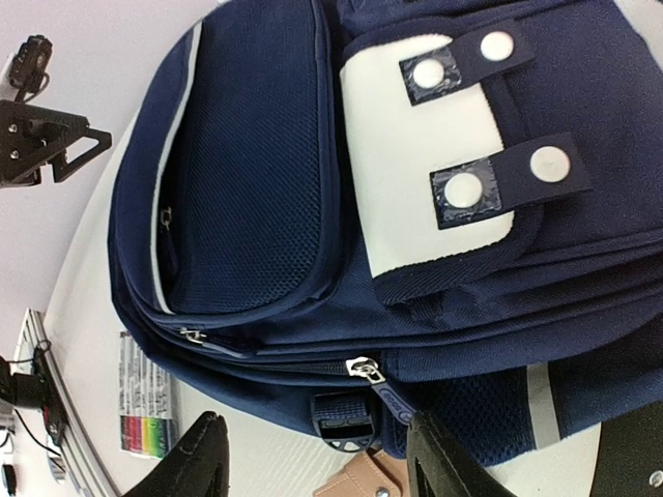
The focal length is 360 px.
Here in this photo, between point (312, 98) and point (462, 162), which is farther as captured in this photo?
point (312, 98)

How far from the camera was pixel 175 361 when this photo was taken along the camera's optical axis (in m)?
0.194

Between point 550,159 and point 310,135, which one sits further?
point 310,135

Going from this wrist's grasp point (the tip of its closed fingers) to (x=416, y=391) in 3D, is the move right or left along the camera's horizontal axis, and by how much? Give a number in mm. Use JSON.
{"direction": "right", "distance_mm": 36}

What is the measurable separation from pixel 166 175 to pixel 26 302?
0.628 meters

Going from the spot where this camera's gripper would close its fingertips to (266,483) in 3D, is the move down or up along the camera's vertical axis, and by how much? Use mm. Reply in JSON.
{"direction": "down", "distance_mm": 135}

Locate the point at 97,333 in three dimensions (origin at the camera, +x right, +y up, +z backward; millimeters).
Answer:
(-316, -118, -421)

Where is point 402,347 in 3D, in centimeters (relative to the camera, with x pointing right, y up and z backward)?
(3.0, -3.8, -13.3)

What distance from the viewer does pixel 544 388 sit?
117 millimetres

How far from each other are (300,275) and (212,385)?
0.326ft

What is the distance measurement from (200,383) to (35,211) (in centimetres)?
57.4

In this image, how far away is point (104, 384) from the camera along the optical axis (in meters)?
0.385

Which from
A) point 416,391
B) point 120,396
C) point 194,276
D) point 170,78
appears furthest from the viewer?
point 120,396

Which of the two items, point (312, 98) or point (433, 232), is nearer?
point (433, 232)

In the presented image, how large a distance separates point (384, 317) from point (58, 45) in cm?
67.4

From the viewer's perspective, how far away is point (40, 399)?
16.65 inches

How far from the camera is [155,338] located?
0.199 m

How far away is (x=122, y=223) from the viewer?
20.1cm

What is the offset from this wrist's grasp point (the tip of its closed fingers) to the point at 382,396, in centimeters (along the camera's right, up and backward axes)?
(2.2, -0.9, -4.3)

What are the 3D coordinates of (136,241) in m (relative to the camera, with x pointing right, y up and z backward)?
(-0.109, 0.004, -0.189)

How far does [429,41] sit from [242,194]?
110mm

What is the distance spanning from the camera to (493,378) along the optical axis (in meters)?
0.128

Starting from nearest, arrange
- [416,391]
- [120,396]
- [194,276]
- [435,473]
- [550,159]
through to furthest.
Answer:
[435,473]
[550,159]
[416,391]
[194,276]
[120,396]

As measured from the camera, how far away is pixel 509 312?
0.110 m

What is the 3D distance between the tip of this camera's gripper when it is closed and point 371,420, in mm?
62

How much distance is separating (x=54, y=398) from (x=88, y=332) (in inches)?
5.65

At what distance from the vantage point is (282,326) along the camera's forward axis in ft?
0.498
